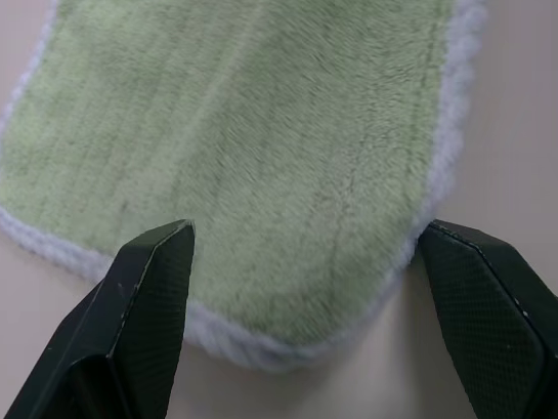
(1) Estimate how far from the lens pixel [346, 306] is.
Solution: Around 8.9 cm
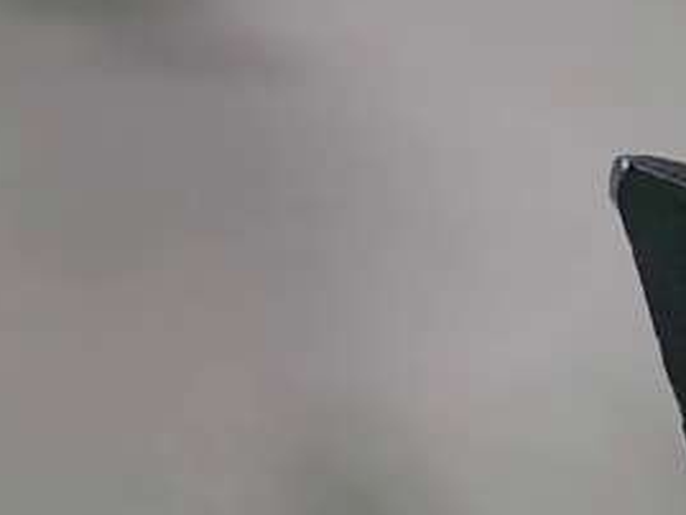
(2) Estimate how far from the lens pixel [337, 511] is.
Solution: Around 22.5 cm
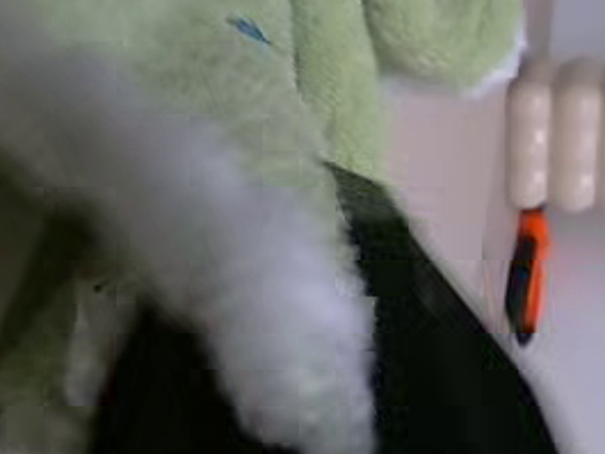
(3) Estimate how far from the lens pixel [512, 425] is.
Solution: Around 6.3 cm
